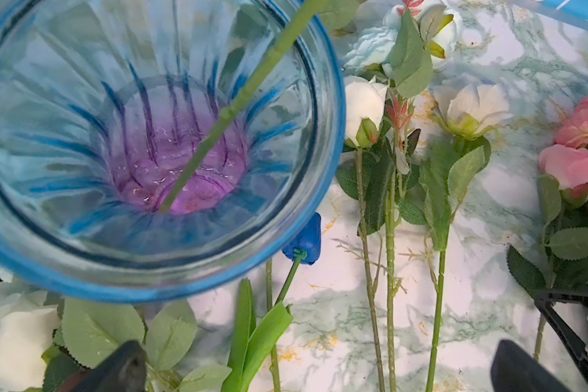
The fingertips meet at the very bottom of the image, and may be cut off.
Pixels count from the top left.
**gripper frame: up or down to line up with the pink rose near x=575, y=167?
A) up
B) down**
B) down

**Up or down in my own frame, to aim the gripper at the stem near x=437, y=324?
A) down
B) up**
A) down

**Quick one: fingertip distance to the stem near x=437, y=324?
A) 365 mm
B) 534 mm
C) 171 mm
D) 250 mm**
D) 250 mm

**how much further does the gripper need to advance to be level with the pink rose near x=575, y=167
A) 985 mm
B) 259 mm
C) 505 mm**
B) 259 mm

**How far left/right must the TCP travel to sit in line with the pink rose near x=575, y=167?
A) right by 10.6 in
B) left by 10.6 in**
A) right by 10.6 in

